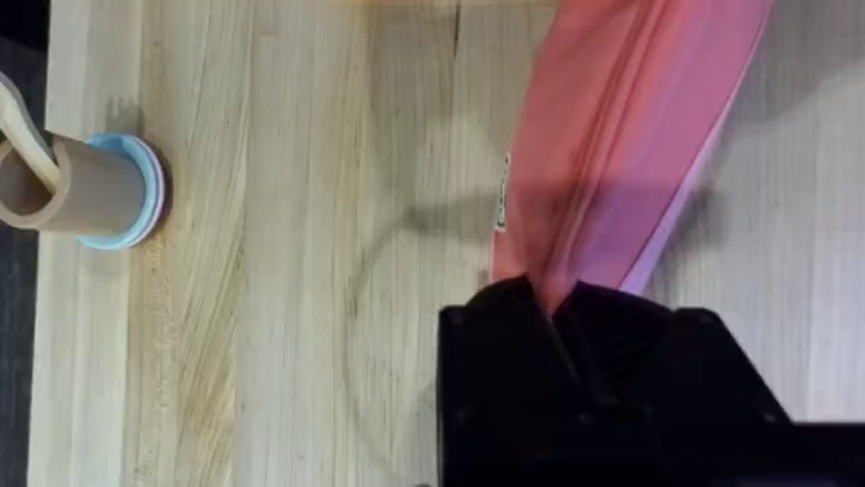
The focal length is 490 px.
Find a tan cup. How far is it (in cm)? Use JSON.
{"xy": [95, 203], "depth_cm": 29.6}
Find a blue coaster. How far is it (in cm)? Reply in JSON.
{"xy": [125, 146], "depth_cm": 32.9}
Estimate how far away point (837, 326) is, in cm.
23.4
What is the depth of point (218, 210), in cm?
32.8
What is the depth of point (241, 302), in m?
0.322
